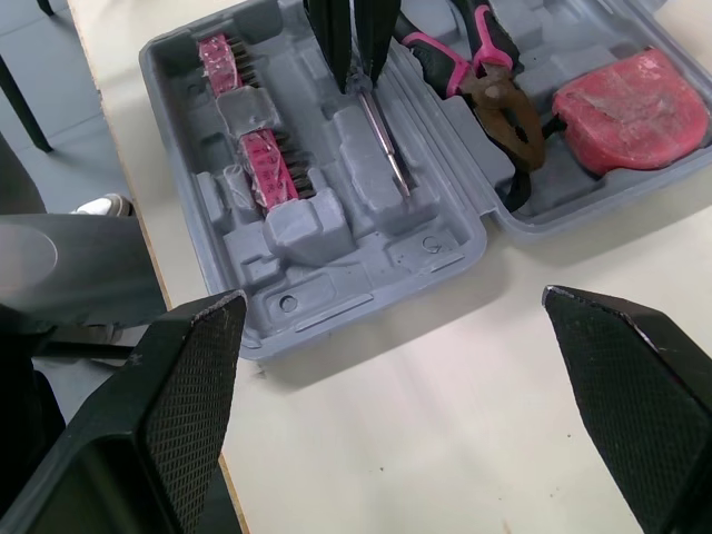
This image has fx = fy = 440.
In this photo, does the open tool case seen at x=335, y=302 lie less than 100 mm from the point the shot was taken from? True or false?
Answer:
False.
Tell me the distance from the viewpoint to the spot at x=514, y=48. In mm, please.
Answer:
Around 218 mm.
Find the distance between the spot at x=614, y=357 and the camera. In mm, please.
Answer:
Around 75 mm.
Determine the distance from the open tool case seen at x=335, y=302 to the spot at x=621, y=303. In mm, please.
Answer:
Around 126 mm.
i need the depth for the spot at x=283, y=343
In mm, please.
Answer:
Around 183 mm.
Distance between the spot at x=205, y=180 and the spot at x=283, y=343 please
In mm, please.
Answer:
Around 94 mm.
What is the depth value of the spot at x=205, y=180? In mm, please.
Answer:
Around 218 mm.
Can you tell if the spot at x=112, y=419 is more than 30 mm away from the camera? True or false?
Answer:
True.
